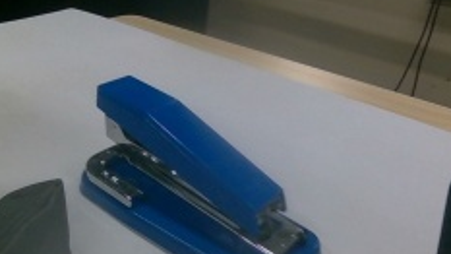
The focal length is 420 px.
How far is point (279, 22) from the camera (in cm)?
150.5
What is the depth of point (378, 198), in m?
0.244
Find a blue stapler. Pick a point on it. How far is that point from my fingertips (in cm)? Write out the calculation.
Where the fingertips would meet: at (249, 202), depth ≈ 11.2 cm
Blue stapler: at (173, 181), depth ≈ 20.7 cm
Ahead = object depth − fingertip depth = 20.7 − 11.2 = 9.5 cm
Right of the fingertips ≈ -3.0 cm
Down from the fingertips ≈ -0.3 cm
Total distance = √(ahead² + right² + down²) = √(9.5² + (-3.0)² + (-0.3)²) = 10.0 cm
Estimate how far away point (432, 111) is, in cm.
39.5
